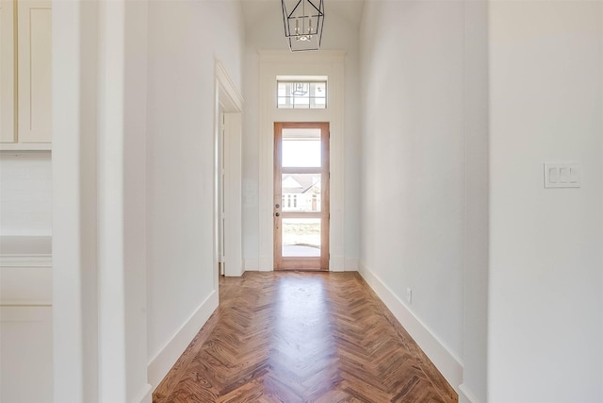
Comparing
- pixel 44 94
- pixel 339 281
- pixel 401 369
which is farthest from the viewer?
pixel 339 281

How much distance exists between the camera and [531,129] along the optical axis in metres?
1.25

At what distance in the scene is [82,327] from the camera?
1.15 metres

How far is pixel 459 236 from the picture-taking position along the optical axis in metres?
1.62

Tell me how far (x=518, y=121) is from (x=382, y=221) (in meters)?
1.95

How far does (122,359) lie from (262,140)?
3.57 metres

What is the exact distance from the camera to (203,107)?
8.30 ft

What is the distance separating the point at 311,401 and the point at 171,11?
2586mm

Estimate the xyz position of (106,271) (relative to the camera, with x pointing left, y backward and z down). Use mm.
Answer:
(867, -1228, 311)

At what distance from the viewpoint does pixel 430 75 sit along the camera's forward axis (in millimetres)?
1966

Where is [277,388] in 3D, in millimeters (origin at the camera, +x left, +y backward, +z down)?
(141, -1619, 1097)

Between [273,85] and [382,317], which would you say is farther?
[273,85]

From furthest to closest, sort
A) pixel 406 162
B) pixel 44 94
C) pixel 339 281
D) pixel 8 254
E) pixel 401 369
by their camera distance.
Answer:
pixel 339 281
pixel 406 162
pixel 401 369
pixel 44 94
pixel 8 254

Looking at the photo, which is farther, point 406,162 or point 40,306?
point 406,162

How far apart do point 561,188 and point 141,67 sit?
2073 millimetres

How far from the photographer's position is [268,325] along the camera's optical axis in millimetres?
2451

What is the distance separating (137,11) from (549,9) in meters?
1.93

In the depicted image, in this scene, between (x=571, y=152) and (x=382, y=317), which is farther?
(x=382, y=317)

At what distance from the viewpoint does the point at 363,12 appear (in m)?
4.08

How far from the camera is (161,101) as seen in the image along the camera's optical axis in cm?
175

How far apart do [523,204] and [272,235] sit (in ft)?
11.5

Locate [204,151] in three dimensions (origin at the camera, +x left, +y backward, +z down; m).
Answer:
(0.90, -2.56, -0.46)

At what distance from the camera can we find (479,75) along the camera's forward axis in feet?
4.29
